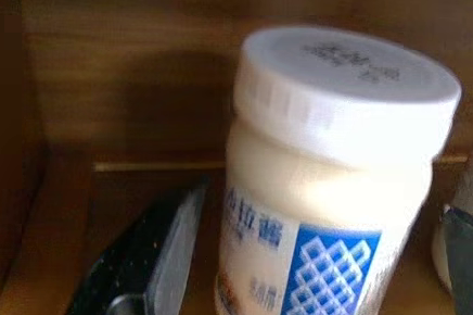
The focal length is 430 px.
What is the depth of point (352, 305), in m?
0.119
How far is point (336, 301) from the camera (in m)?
0.116
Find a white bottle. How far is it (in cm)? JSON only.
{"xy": [339, 133], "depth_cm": 9.2}
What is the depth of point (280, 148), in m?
0.099
